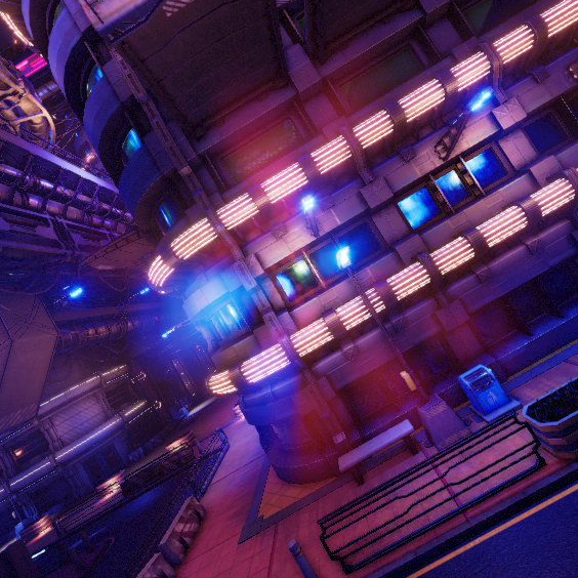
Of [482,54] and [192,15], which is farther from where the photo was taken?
[482,54]

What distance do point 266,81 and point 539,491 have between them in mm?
13145

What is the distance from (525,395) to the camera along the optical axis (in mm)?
9357

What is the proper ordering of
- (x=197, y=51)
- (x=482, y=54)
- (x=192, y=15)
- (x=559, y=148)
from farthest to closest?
(x=559, y=148) → (x=482, y=54) → (x=197, y=51) → (x=192, y=15)

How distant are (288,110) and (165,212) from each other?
601 cm

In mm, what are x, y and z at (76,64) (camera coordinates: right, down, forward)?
(-8166, -8672, 12373)

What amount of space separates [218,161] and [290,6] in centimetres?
602

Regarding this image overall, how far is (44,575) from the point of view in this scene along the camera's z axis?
690 inches

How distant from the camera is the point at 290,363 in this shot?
416 inches

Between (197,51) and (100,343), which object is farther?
(100,343)

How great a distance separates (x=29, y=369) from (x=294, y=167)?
1783cm

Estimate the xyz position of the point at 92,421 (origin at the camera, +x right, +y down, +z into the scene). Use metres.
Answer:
(-18.56, 12.46, 32.04)

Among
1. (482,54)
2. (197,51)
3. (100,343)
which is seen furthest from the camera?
(100,343)

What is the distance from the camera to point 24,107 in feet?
65.5

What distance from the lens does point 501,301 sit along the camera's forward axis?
1106cm

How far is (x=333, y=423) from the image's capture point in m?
10.9

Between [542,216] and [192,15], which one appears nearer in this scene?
[192,15]

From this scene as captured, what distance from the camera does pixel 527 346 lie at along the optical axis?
1051 cm

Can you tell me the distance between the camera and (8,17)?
1393cm

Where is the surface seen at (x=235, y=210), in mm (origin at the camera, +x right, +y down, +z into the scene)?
(-1708, -2524, 10374)

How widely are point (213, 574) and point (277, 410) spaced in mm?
4729

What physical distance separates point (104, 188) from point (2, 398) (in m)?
13.3

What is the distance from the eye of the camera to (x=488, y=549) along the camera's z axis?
6298 millimetres
